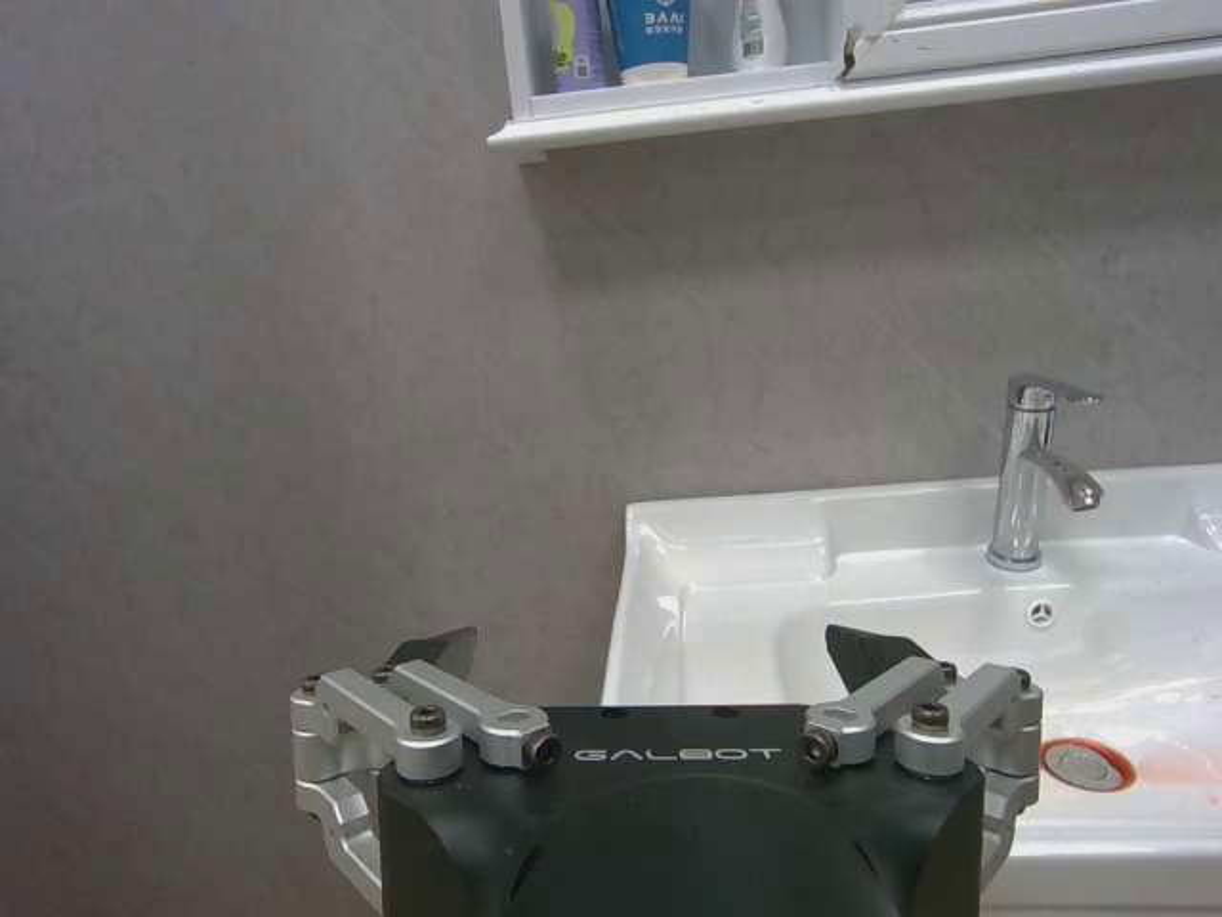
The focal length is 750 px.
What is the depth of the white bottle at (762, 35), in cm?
64.7
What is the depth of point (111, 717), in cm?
100.6
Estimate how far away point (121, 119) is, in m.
0.775
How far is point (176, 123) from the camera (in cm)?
77.1
